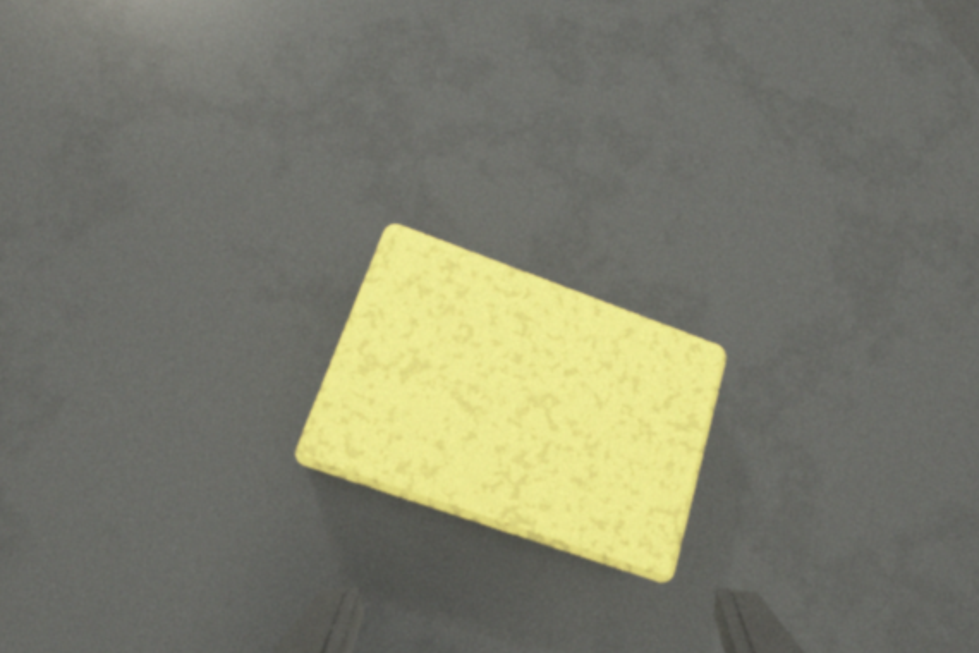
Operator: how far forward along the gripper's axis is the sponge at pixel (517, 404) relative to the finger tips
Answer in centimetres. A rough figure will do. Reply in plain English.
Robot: Only counting the approach direction, the sponge at pixel (517, 404) is forward of the fingertip plane by 8 cm.
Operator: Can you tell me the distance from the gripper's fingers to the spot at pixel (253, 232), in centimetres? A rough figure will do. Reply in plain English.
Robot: The gap between the jaw tips and the spot at pixel (253, 232) is about 15 cm.
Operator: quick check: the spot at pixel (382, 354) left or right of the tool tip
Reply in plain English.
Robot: Compared with the jaws, the spot at pixel (382, 354) is off to the left.
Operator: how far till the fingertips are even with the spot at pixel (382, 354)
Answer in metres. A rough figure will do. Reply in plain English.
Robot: The remaining forward travel before the fingers are even with the spot at pixel (382, 354) is 0.08 m.
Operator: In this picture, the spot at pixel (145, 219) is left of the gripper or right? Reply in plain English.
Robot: Compared with the jaws, the spot at pixel (145, 219) is off to the left.
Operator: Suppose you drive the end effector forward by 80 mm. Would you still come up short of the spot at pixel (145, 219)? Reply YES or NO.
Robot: YES.
